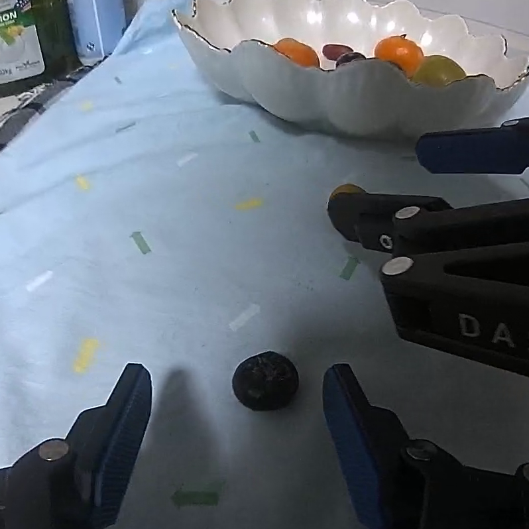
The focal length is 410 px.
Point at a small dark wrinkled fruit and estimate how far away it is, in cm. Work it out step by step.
Location: (265, 380)
Opposite edges: (232, 388), (298, 376)
Size in pixels = sqrt((298 - 232)^2 + (388 - 376)^2) = 67 px
Physical size ≈ 2.2 cm
Depth = focal length * physical size / size in pixels = 410 * 2.2 / 67 = 13.5 cm
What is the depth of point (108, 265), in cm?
18.1
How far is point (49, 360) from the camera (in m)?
0.146
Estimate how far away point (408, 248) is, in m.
0.100
